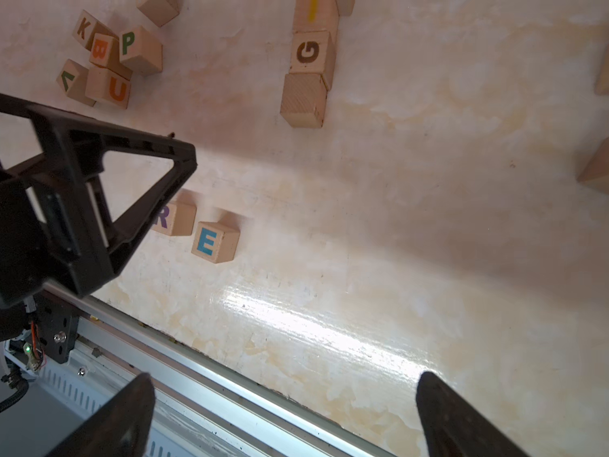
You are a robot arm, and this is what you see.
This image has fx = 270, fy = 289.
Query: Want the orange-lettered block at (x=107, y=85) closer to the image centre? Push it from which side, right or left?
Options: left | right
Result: left
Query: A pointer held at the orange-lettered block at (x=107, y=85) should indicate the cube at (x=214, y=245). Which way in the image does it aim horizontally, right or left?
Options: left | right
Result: right
